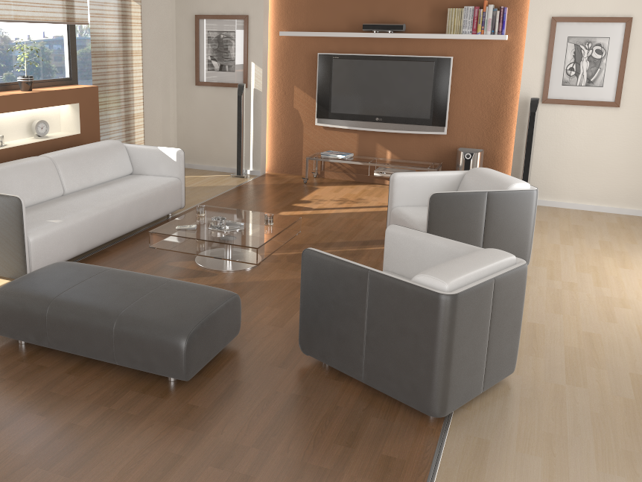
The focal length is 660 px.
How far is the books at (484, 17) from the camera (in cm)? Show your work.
Edge pixels: (486, 0), (482, 34)
Physical size ≈ 37.8 cm
Size in the image = √((486 − 482)² + (34 − 0)²) = 34 px
Depth = focal length × physical size / size in the image = 660 × 37.8 / 34 = 733.8 cm
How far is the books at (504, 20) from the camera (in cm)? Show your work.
Edge pixels: (505, 6), (503, 35)
Physical size ≈ 30.4 cm
Size in the image = √((505 − 503)² + (35 − 6)²) = 29 px
Depth = focal length × physical size / size in the image = 660 × 30.4 / 29 = 691.9 cm
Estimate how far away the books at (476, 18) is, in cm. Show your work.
Edge pixels: (477, 6), (475, 34)
Physical size ≈ 30.4 cm
Size in the image = √((477 − 475)² + (34 − 6)²) = 28 px
Depth = focal length × physical size / size in the image = 660 × 30.4 / 28 = 716.6 cm
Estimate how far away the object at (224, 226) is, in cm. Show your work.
Edge pixels: (209, 225), (244, 226)
Physical size ≈ 27.3 cm
Size in the image = √((244 − 209)² + (226 − 225)²) = 35 px
Depth = focal length × physical size / size in the image = 660 × 27.3 / 35 = 514.8 cm
